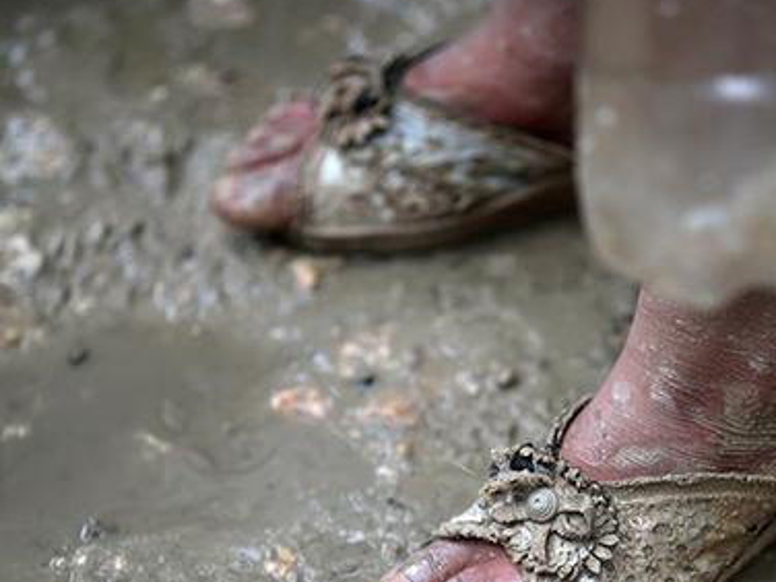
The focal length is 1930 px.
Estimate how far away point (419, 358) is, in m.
0.892
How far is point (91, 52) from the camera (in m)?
1.094
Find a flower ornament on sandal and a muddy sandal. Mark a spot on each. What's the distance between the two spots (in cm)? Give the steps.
Flower ornament on sandal: pixel (543, 514), depth ~ 75.3 cm
Muddy sandal: pixel (663, 519), depth ~ 75.6 cm
Offset in the image plane ~ 4.7 cm
Depth offset = 75.6 - 75.3 = 0.3 cm
Distance = sqrt(offset in the image plane**2 + depth offset**2) = sqrt(4.7**2 + 0.3**2) = 4.7 cm
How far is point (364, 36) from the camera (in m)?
1.103
